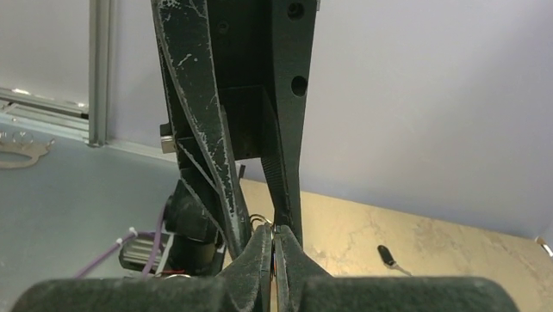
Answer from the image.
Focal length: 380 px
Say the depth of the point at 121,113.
77.7 cm
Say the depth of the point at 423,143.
79.0 cm
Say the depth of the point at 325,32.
68.5 cm
